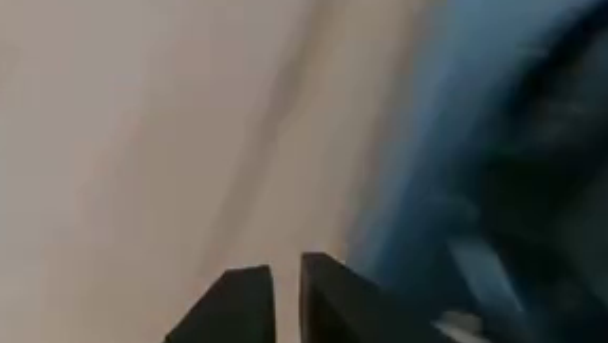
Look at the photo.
Query: From where this photo was taken, how far away is the spot at pixel (227, 314), in centimeters? Round it. Reply in plain English.
Result: The depth is 8 centimeters.
Query: Tell me the distance between the camera and the spot at pixel (329, 301). Report lengths in centimeters. Round it. Reply in plain English.
Result: That's 9 centimeters.
Query: does the spot at pixel (323, 34) exceed 10 centimeters in distance from the camera
Result: Yes
